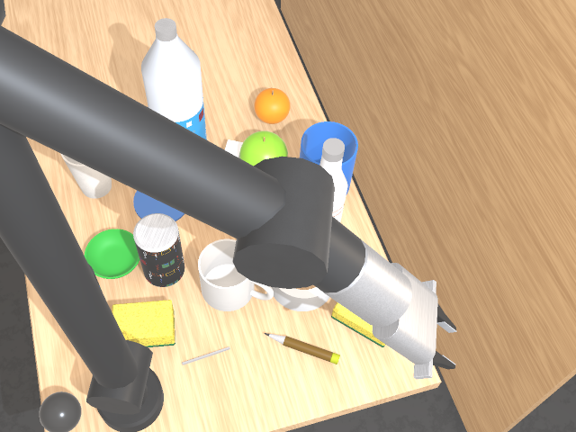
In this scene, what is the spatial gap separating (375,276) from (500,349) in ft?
3.16

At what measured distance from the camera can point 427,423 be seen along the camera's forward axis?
5.677 ft

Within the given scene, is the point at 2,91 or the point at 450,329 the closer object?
the point at 2,91

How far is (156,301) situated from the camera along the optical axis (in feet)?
3.41

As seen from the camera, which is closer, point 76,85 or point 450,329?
point 76,85

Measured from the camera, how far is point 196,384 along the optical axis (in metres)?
1.01

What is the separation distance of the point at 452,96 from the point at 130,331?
2.552 feet

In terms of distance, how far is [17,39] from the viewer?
1.362 feet

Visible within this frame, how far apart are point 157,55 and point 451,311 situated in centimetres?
97.6

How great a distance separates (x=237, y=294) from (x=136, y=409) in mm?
230

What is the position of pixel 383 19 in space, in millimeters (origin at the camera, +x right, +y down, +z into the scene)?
(220, -452, 1618)

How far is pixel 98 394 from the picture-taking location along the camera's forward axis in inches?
33.99

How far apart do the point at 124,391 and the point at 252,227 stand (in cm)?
45.8

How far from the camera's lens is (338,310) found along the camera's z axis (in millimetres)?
1056

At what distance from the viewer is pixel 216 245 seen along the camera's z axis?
105.8 centimetres

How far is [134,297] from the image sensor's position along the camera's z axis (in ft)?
3.55

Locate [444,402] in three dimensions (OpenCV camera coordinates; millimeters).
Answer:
(388, 465, 1760)

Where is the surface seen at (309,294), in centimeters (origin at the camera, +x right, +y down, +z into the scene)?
(3.1, 11.8, 104.7)

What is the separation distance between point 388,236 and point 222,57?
79.8 centimetres

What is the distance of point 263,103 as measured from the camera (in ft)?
4.05
